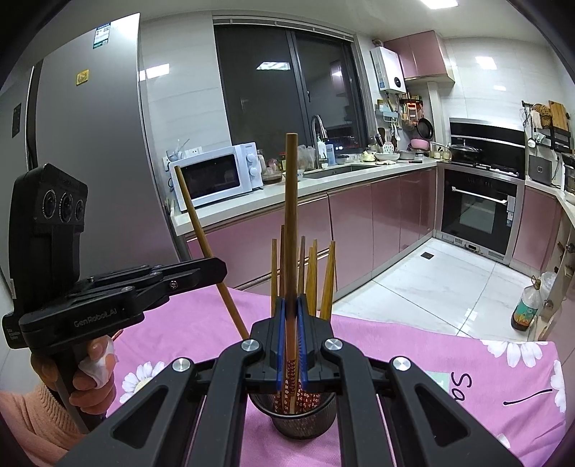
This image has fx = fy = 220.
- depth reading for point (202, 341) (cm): 34.8
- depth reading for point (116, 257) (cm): 60.0
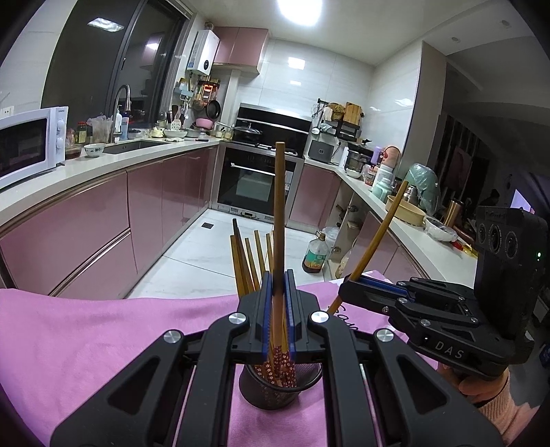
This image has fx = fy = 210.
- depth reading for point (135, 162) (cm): 81.9
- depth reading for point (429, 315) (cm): 9.7
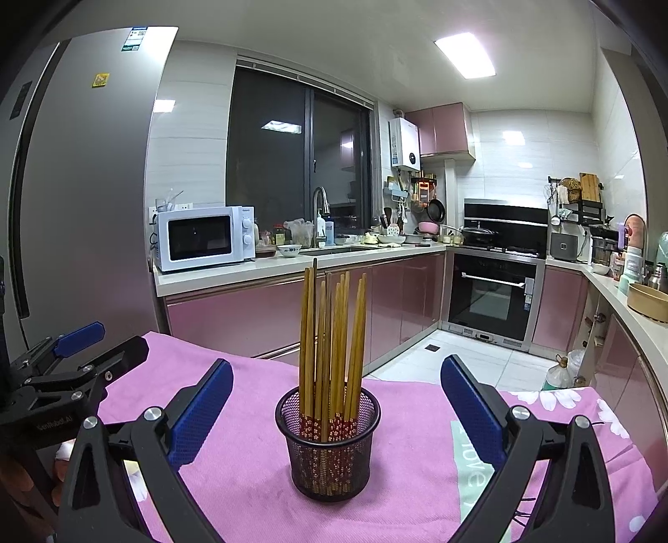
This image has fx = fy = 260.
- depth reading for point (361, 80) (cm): 165.6
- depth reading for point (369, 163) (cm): 223.9
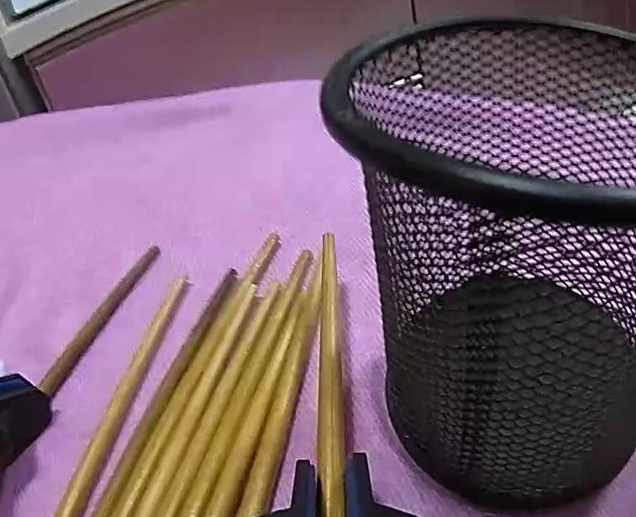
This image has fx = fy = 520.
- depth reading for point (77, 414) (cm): 16.0
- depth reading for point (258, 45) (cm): 83.3
